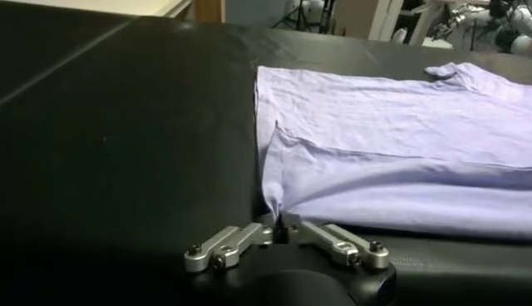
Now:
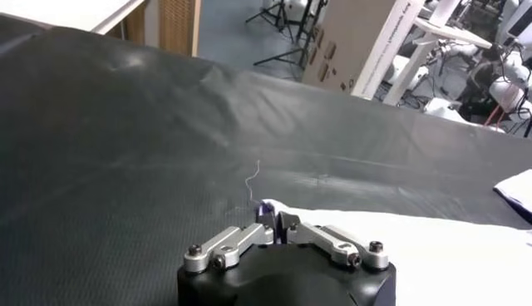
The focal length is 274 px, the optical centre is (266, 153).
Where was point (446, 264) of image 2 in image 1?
[367, 93]
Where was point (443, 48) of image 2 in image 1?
[457, 18]
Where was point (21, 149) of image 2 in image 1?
[143, 56]
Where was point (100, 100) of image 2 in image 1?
[173, 41]
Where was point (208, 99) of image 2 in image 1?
[230, 39]
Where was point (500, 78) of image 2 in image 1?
[520, 36]
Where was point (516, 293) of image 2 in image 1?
[409, 103]
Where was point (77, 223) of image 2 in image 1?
[173, 75]
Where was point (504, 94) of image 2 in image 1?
[527, 51]
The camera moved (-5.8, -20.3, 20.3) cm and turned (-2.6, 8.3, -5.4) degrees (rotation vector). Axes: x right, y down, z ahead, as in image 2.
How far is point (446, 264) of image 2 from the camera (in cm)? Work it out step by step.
In image 1: (367, 93)
Lens distortion: small
Corrected for the turn = (367, 93) rotated by (2.6, -8.3, 5.4) degrees = (330, 90)
Parallax in y = 90 - 264 = -174 px
Pixels from centre = 90 - 153 = -63 px
Depth = (focal length * move down - pixels from centre * move ahead) / parallax = (274 * (-20.3) - (-63) * 20.3) / (-174) = (-5562.2 - (-1278.9)) / (-174) = -4283.3 / (-174) = 24.6 cm
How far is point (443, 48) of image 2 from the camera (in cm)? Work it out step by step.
In image 1: (457, 18)
Lens distortion: small
Corrected for the turn = (457, 18) rotated by (2.6, -8.3, 5.4) degrees = (418, 31)
Parallax in x = 418 - 443 = -25 px
Pixels from centre = 418 - 266 = 152 px
Depth = (focal length * move right - pixels from centre * move ahead) / parallax = (274 * (-5.8) - 152 * 20.3) / (-25) = (-1589.2 - 3085.6) / (-25) = -4674.8 / (-25) = 187.0 cm
